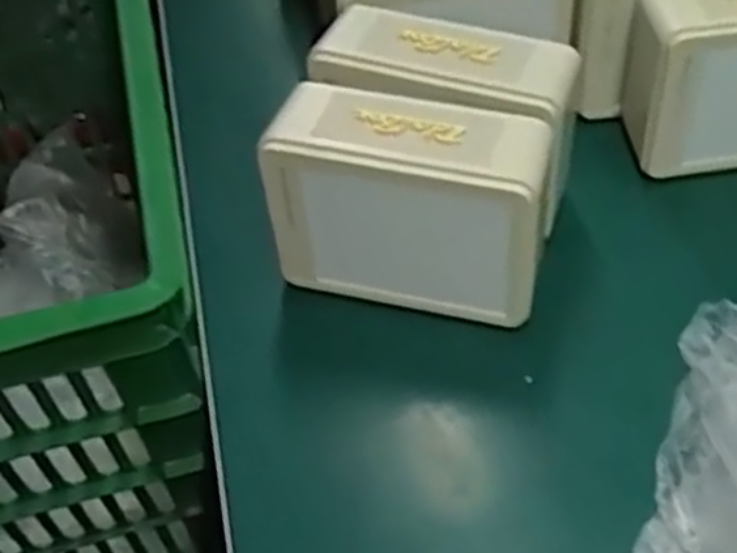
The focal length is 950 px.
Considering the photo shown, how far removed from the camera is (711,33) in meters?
0.486

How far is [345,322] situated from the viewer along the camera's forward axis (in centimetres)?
53.5

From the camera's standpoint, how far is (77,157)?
0.926 m

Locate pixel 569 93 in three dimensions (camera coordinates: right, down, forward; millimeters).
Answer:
(104, -94, 481)

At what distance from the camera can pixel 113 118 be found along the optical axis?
3.388 ft

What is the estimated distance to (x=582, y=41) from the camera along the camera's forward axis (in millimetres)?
534

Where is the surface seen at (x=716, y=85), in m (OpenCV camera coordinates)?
(0.194, -0.106, 0.513)

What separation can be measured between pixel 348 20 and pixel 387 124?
85mm

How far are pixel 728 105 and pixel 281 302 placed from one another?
278 millimetres

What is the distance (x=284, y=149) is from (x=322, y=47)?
7.4cm

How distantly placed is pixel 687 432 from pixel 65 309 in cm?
29.7

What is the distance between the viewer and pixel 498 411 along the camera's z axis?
20.15 inches

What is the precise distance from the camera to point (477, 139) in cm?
45.7

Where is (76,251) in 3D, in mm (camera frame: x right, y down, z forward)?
(-244, -20, 831)

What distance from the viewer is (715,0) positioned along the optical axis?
0.502 meters

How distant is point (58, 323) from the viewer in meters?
0.442

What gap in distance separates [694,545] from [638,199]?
0.242 metres

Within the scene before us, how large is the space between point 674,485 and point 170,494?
0.320m
